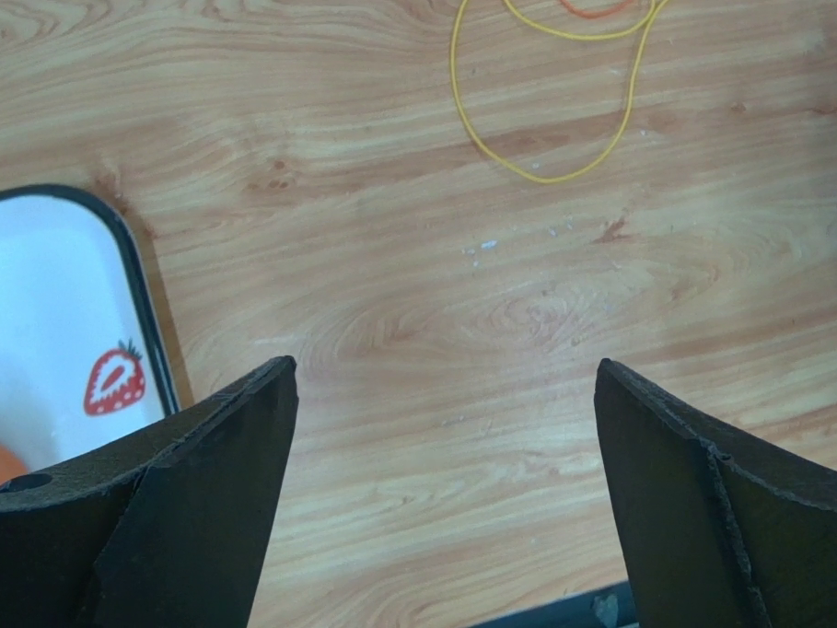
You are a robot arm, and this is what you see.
Which side of the image, right or left, is farther from the strawberry-print tray at (4,322)? Format: JSON
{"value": "right"}
To look directly at the strawberry-print tray at (4,322), should a person facing the camera head-on turn left or right? Format: JSON
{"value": "right"}
